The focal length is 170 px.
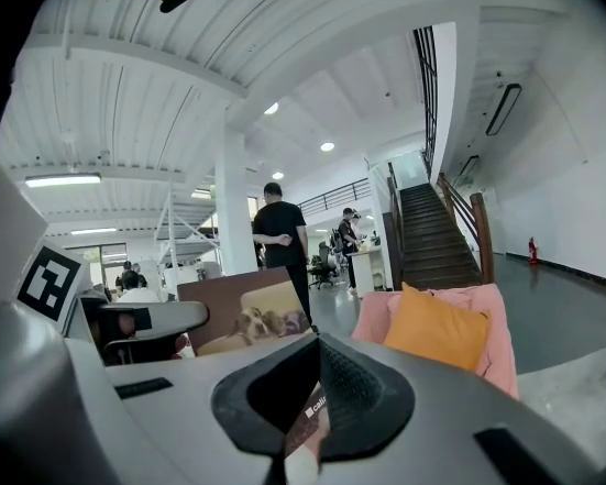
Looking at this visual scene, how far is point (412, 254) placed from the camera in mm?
2734

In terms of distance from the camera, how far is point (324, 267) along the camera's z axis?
157.64 inches

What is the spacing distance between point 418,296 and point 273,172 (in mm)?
7309

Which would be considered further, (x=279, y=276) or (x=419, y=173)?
(x=419, y=173)

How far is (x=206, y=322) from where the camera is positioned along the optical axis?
0.497 feet

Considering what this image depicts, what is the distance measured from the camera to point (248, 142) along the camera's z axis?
4983 mm

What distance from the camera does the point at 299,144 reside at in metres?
5.575

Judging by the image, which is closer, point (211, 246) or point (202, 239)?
point (202, 239)

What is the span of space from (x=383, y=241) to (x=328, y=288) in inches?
70.70

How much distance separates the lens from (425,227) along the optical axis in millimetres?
3118

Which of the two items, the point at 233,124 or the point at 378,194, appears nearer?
the point at 233,124

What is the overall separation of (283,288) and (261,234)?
1.542 meters

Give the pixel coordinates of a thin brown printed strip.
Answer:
[307, 410]

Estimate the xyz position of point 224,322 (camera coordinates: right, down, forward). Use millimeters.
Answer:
(-90, 89, 169)

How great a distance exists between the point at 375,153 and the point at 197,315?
720.7cm

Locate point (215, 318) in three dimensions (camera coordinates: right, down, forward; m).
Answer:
(-0.100, 0.083, 0.167)

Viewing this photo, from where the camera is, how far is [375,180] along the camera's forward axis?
2637mm

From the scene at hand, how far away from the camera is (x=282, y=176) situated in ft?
23.788
